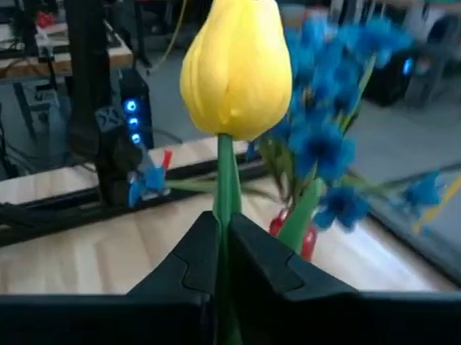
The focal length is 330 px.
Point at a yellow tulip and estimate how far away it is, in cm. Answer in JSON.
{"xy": [235, 72], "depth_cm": 10.5}
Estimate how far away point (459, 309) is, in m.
0.04
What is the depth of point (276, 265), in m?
0.07
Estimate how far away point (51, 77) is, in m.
1.35
